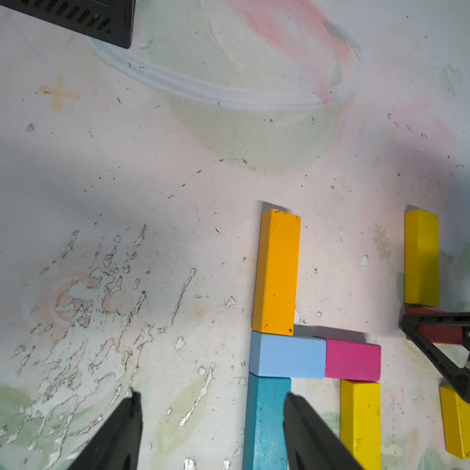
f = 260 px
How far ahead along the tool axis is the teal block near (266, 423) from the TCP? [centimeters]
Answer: 5.2
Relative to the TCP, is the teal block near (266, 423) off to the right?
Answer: yes
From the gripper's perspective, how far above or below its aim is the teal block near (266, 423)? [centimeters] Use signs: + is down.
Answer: 10.4
